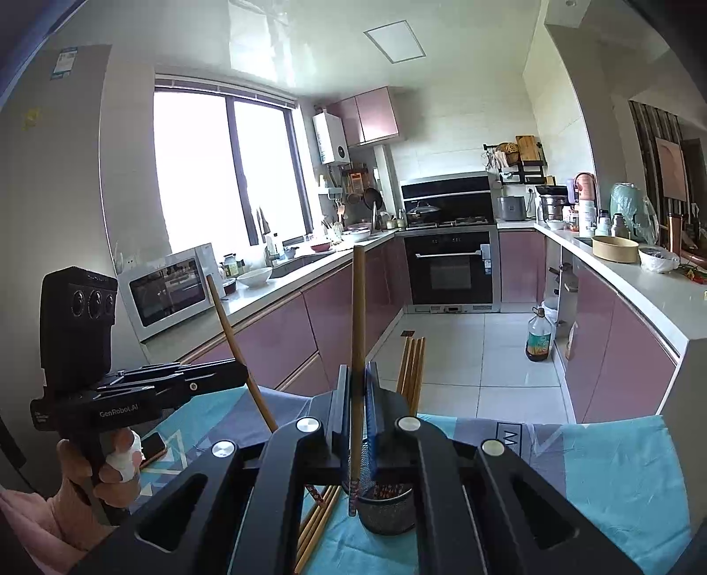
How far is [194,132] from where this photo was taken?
1266 millimetres

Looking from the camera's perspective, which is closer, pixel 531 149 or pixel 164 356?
pixel 164 356

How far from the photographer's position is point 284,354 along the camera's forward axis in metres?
1.083

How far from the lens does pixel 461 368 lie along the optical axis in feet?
5.275

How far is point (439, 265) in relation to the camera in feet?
7.356

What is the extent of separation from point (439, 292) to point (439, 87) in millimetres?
2102

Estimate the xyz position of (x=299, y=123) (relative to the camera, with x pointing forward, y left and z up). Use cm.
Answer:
(205.2, 50.9, 168.3)

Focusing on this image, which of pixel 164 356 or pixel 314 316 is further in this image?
pixel 314 316

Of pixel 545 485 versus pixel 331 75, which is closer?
pixel 545 485

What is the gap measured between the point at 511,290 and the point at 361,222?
159.3 cm

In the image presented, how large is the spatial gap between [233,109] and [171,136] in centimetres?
60.4

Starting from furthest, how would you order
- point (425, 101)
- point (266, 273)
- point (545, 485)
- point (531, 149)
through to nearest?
point (425, 101) → point (531, 149) → point (266, 273) → point (545, 485)

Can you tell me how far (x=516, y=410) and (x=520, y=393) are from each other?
0.141 metres

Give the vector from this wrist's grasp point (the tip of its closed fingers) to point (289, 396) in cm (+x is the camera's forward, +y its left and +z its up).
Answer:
(35.8, 12.6, -13.4)

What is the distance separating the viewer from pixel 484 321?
6.878 feet

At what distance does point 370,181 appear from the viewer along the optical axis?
8.702 feet

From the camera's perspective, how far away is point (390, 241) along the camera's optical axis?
2321 mm

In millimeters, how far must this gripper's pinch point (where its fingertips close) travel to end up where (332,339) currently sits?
1315

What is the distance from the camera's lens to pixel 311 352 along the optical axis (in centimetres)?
125.5

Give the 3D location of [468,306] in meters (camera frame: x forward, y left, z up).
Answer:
(2.264, -1.005, -0.001)

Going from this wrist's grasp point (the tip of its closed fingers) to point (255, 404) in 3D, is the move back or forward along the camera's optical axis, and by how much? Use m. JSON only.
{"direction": "forward", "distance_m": 0.356}

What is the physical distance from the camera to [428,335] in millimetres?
2098

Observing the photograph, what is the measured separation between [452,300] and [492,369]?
0.916 meters

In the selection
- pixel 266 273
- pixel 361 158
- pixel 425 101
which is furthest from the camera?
pixel 361 158

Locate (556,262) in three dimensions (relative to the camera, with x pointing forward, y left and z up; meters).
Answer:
(1.409, -1.323, 0.292)

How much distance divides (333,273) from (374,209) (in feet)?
4.268

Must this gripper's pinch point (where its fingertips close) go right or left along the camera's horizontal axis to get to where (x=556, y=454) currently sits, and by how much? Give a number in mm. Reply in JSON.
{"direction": "right", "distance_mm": 261}
